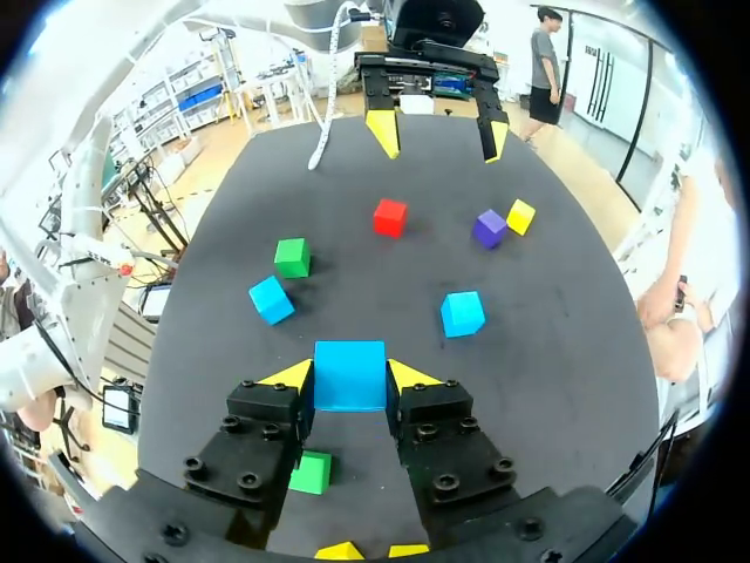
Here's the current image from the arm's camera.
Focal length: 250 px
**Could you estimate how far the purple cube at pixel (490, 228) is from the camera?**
Approx. 25 centimeters.

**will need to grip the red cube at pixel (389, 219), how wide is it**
Approx. 4 centimeters.

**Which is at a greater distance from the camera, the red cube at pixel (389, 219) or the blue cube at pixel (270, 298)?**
The red cube.

